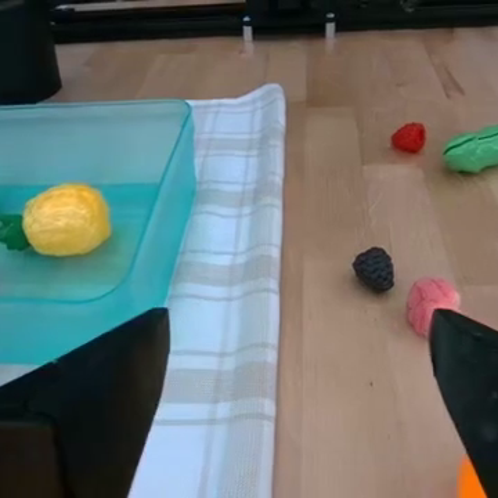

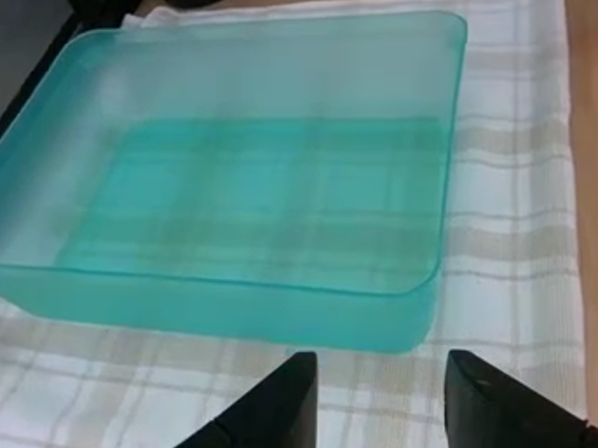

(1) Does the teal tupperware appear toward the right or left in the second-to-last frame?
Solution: left
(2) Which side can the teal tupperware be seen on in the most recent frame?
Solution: left
